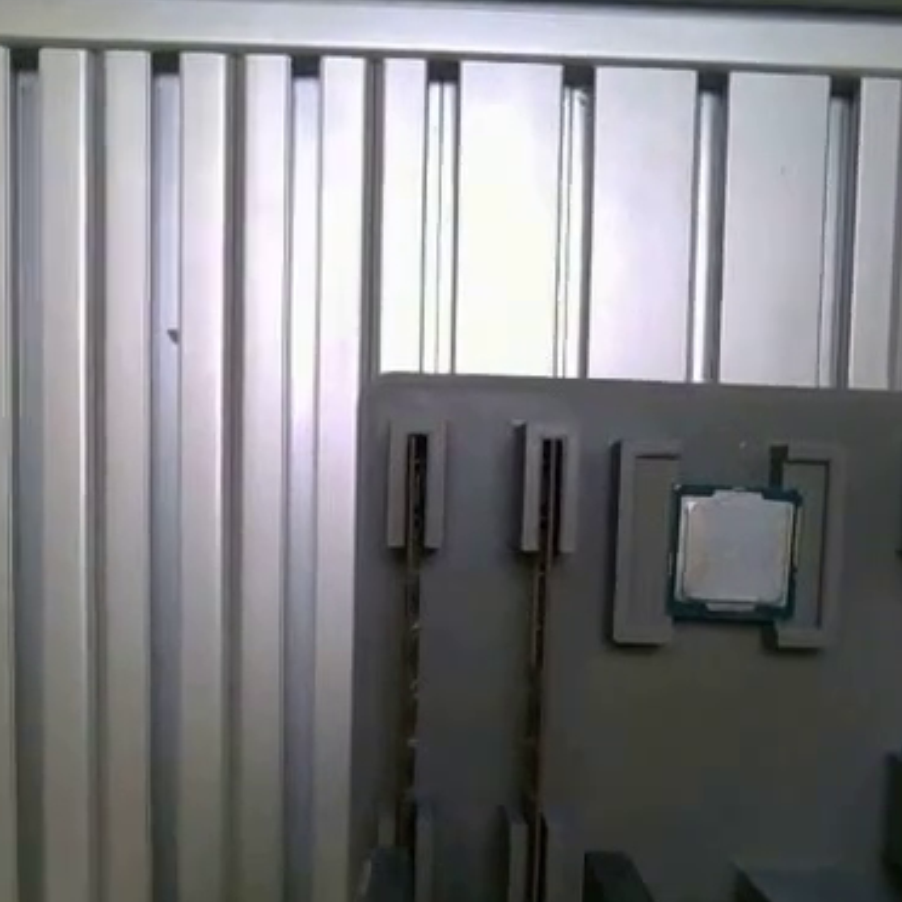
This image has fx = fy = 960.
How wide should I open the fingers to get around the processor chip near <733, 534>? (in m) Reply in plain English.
The breadth of the processor chip near <733, 534> is about 0.035 meters.
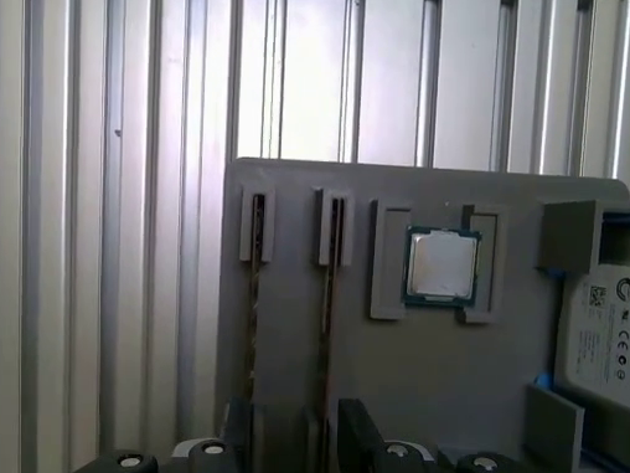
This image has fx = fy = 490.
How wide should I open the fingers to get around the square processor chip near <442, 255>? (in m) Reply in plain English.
The breadth of the square processor chip near <442, 255> is about 0.034 meters.
